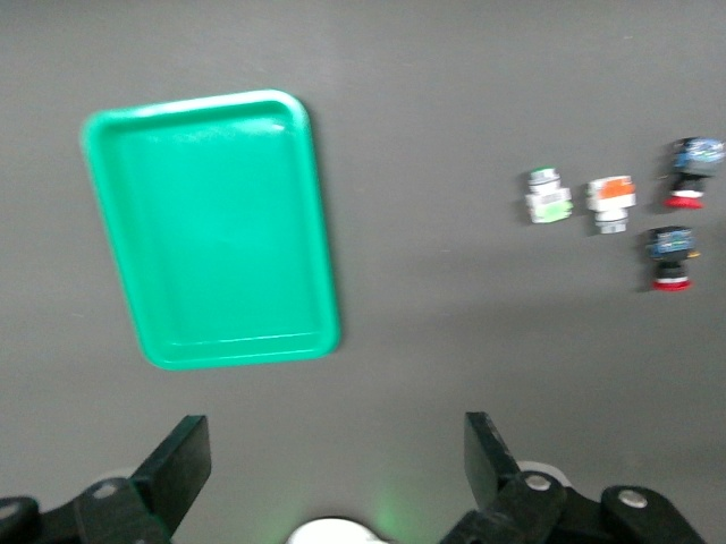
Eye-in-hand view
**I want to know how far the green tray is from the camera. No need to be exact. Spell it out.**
Fifty-four centimetres.

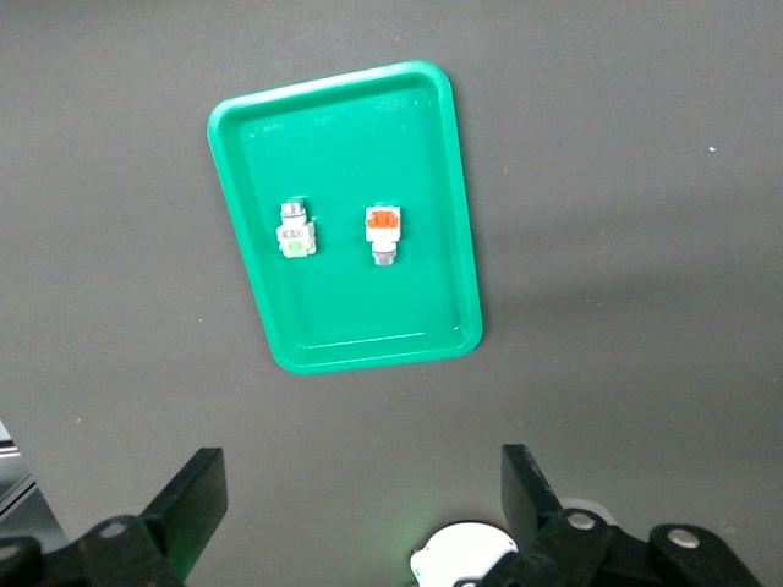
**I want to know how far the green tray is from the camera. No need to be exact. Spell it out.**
Fifty-three centimetres.

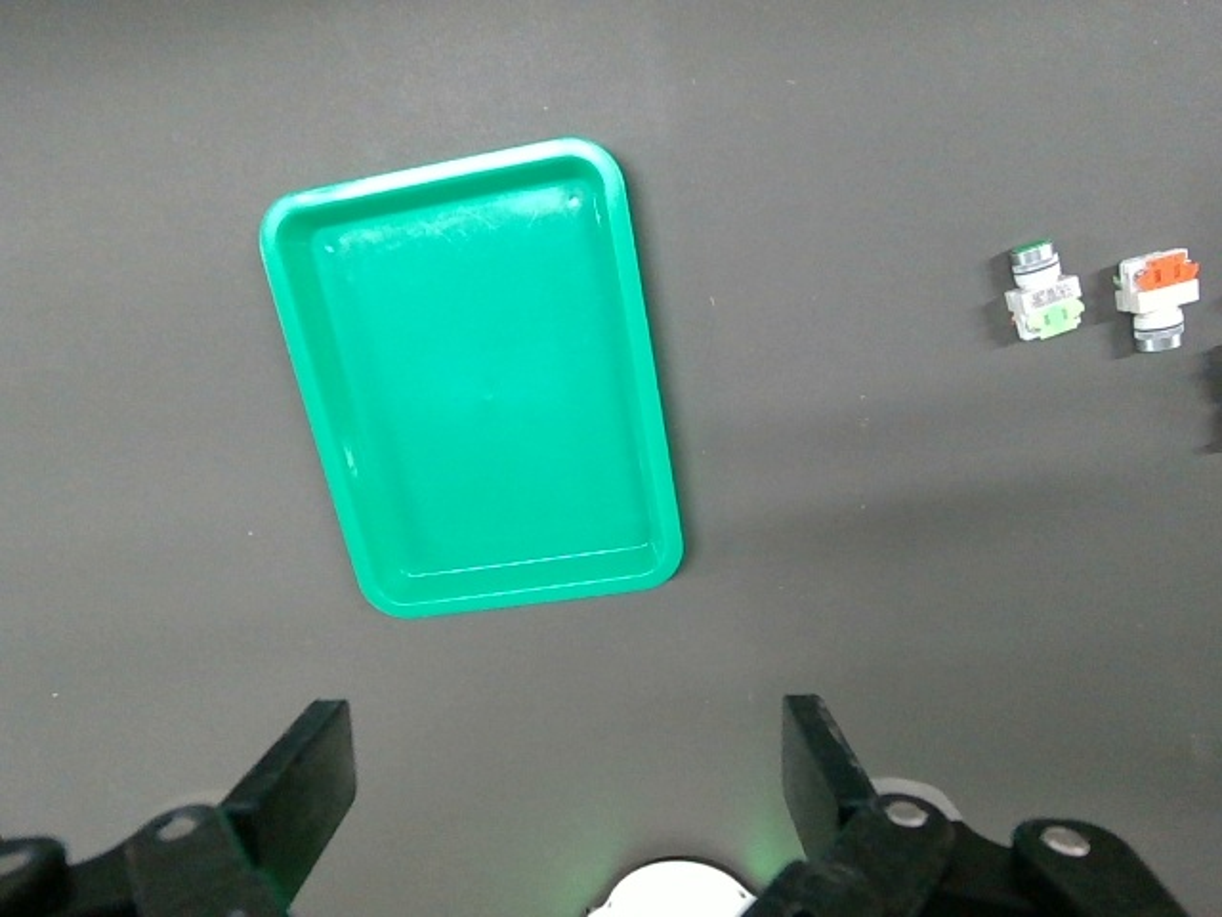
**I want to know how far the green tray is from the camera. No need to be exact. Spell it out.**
Fifty-five centimetres.

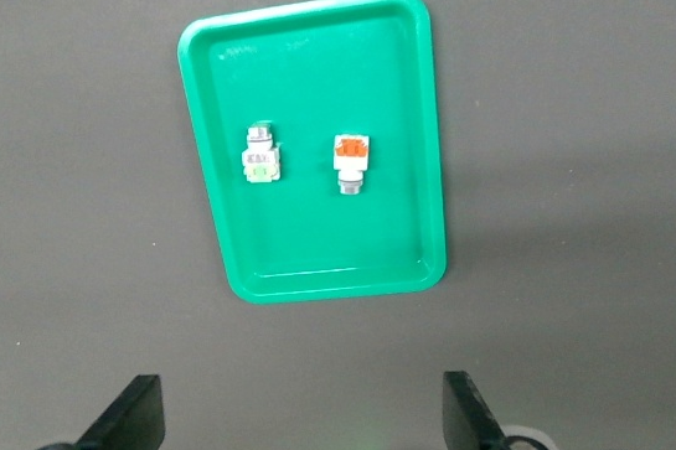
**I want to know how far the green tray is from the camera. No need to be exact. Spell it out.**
Fifty-three centimetres.

